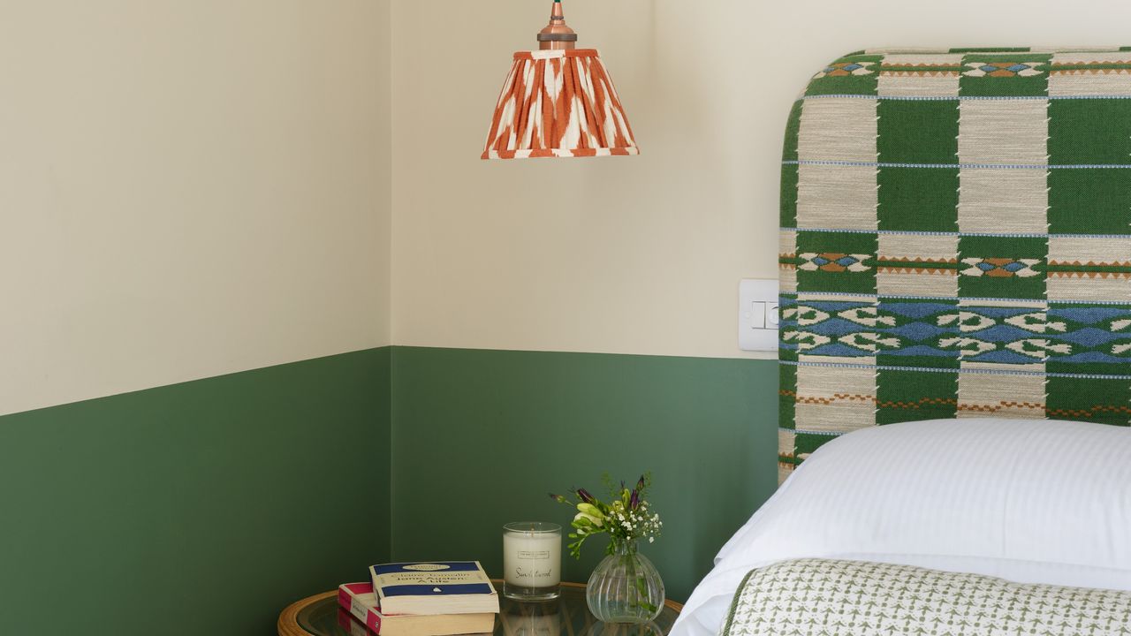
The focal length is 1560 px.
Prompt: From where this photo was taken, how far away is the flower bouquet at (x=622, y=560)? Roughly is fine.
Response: The camera is 189 centimeters from the flower bouquet at (x=622, y=560).

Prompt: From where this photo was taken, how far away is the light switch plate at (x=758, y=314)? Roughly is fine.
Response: The camera is 204 centimeters from the light switch plate at (x=758, y=314).

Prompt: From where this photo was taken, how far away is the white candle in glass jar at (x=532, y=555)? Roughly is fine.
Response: The camera is 195 centimeters from the white candle in glass jar at (x=532, y=555).

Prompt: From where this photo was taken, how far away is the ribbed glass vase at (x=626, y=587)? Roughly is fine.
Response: The camera is 189 centimeters from the ribbed glass vase at (x=626, y=587).

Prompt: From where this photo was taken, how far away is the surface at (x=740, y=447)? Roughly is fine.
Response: The camera is 206 centimeters from the surface at (x=740, y=447).

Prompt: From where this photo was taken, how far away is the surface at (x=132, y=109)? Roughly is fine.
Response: The camera is 168 centimeters from the surface at (x=132, y=109).

